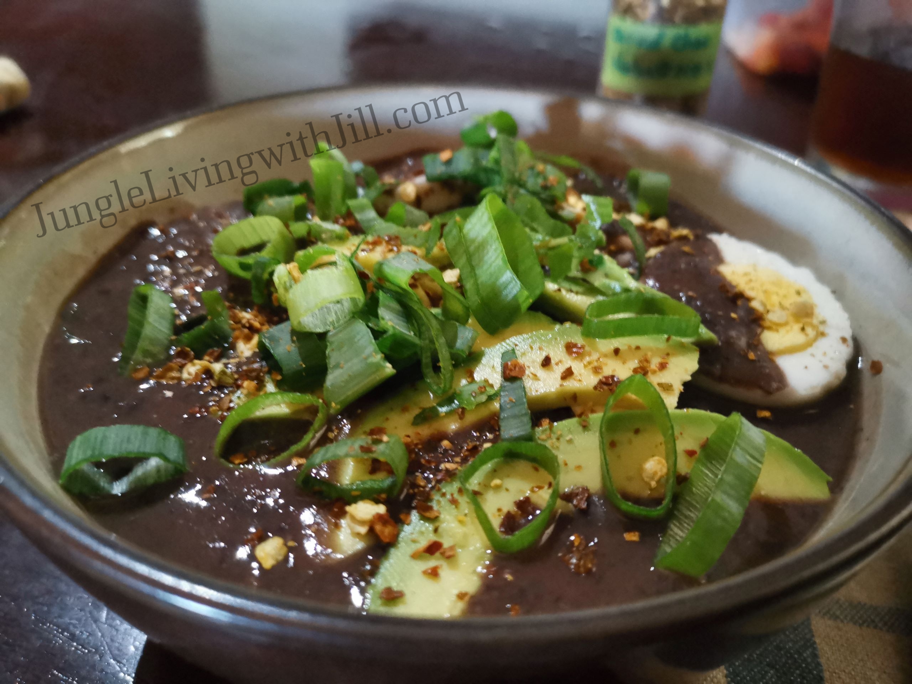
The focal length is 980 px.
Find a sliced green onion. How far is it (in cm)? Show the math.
Pixel: (713, 497)
Edges: (678, 572), (748, 422)
Size in the image = √((748 − 678)² + (572 − 422)²) = 166 px
Physical size ≈ 2.8 cm
Depth = focal length × physical size ÷ size in the image = 980 × 2.8 ÷ 166 = 16.5 cm
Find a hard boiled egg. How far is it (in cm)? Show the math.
Pixel: (787, 325)
Edges: (730, 235), (820, 398)
Size in the image = √((820 − 730)² + (398 − 235)²) = 186 px
Physical size ≈ 4.1 cm
Depth = focal length × physical size ÷ size in the image = 980 × 4.1 ÷ 186 = 21.6 cm
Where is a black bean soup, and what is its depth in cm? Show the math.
Pixel: (280, 505)
Edges: (45, 407), (844, 472)
Size in the image = √((844 − 45)² + (472 − 407)²) = 802 px
Physical size ≈ 14.7 cm
Depth = focal length × physical size ÷ size in the image = 980 × 14.7 ÷ 802 = 18.0 cm
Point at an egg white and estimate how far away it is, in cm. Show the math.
Pixel: (800, 364)
Edges: (761, 247), (814, 400)
Size in the image = √((814 − 761)² + (400 − 247)²) = 162 px
Physical size ≈ 3.5 cm
Depth = focal length × physical size ÷ size in the image = 980 × 3.5 ÷ 162 = 21.2 cm
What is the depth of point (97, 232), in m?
0.224
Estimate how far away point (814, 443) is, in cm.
19.6
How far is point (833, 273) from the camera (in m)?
0.231
